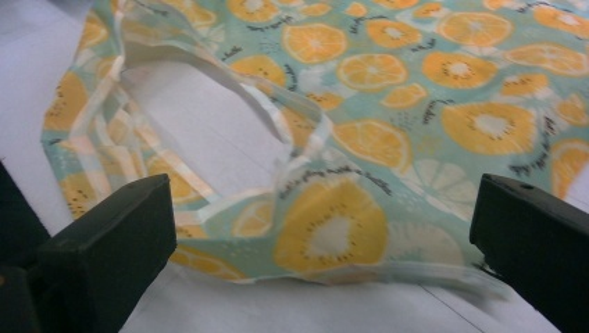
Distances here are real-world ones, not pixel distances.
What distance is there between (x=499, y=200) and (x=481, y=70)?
0.539ft

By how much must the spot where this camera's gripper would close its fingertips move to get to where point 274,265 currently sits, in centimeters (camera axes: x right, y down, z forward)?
(-1.7, 3.3, 0.6)

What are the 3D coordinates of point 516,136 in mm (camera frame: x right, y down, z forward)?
(118, -16, 159)

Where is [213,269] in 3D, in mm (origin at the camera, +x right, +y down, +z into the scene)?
(-32, 42, 121)

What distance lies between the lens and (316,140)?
152 millimetres

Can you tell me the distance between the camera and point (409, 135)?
0.589ft

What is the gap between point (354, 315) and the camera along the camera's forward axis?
13.8cm

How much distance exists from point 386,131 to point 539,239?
0.412 feet

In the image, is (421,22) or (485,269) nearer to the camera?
(485,269)

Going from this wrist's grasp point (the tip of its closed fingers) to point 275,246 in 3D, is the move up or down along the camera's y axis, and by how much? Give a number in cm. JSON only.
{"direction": "down", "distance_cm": 2.4}

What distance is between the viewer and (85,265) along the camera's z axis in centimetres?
5.5

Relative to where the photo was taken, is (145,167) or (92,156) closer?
(92,156)

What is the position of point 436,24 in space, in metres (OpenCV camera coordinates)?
(0.120, -0.119, 0.251)

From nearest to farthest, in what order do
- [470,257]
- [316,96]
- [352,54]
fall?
1. [470,257]
2. [316,96]
3. [352,54]

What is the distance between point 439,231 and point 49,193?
220mm

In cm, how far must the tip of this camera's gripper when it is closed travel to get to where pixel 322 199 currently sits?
0.9

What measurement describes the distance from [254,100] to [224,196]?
2.99 inches

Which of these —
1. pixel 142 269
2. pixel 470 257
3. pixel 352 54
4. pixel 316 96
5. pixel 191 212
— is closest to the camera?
pixel 142 269

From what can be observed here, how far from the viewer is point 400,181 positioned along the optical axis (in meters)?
0.138

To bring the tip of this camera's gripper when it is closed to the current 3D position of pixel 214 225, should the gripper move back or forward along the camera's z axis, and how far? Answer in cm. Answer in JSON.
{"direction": "forward", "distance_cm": 3.1}

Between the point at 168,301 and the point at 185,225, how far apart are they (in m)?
0.038

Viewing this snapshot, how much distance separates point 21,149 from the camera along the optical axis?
8.16 inches

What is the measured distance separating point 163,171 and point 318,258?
0.370 feet

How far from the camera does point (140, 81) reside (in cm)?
23.7

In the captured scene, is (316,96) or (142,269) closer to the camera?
(142,269)

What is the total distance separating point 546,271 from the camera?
0.067m

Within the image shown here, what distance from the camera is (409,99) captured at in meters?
0.195
